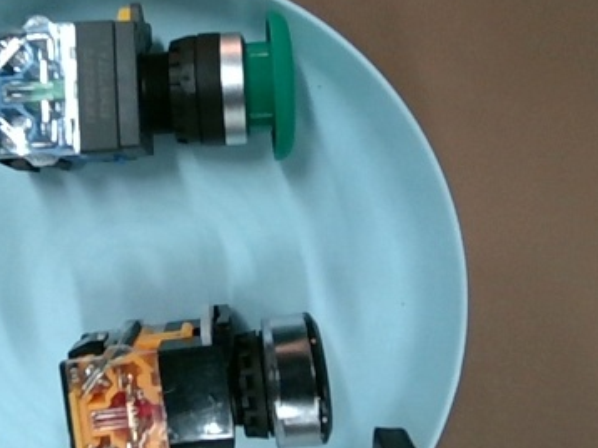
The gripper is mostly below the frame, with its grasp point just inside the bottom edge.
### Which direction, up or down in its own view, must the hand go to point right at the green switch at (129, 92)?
up

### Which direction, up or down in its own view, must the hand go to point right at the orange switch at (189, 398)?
up

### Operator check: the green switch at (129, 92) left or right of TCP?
left

